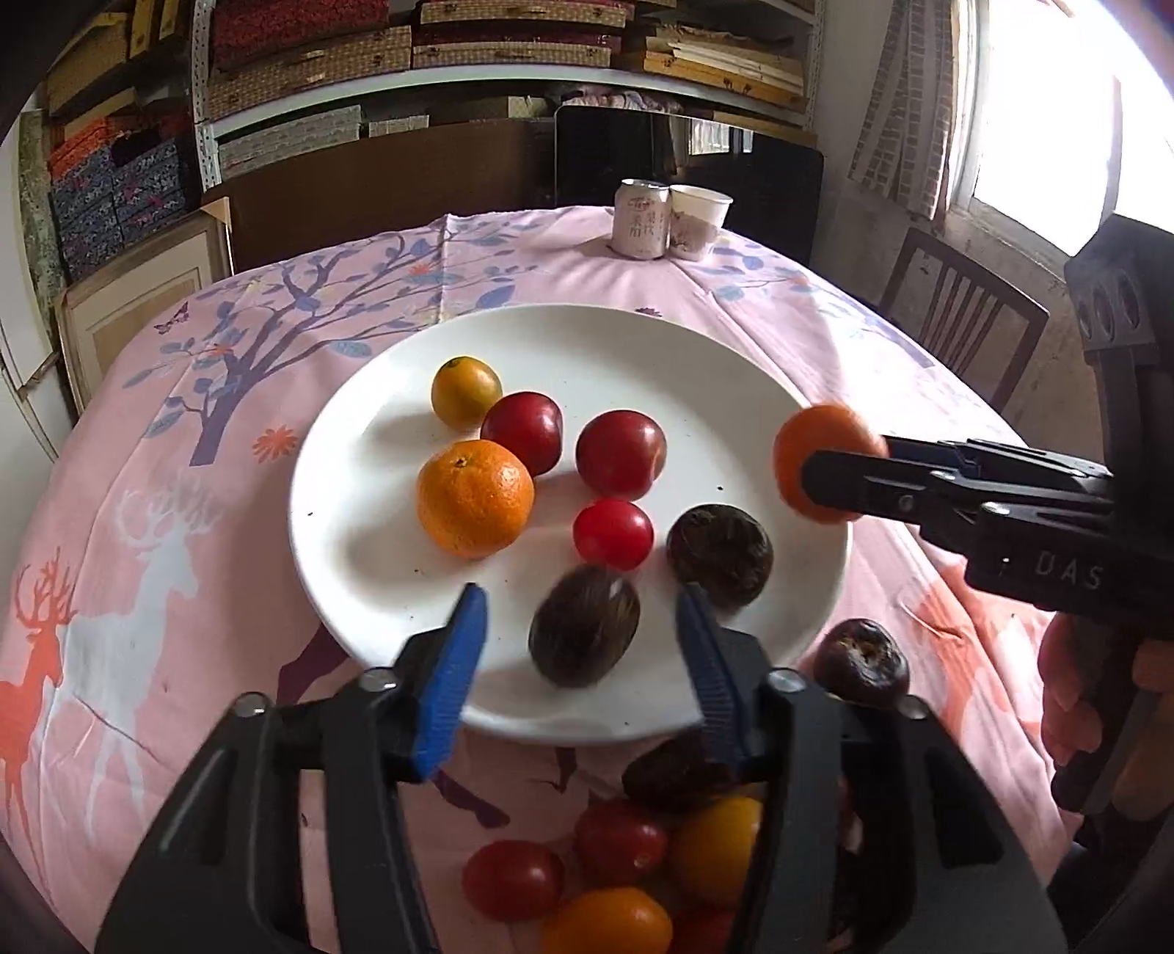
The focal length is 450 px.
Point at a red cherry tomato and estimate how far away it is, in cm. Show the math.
Location: (613, 534)
Endpoints: (573, 522), (653, 543)
Apparent size = √((653 - 573)² + (543 - 522)²) = 83 px
True size ≈ 3.2 cm
Distance from the camera = focal length × true size / apparent size = 450 × 3.2 / 83 = 17.3 cm
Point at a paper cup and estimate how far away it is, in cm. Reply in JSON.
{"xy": [698, 210], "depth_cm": 43.1}
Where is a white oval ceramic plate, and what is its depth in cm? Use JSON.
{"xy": [376, 581], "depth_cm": 16.6}
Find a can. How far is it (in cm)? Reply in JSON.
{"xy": [642, 203], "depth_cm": 42.4}
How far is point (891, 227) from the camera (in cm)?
103.2
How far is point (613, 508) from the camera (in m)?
0.174
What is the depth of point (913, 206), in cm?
89.1
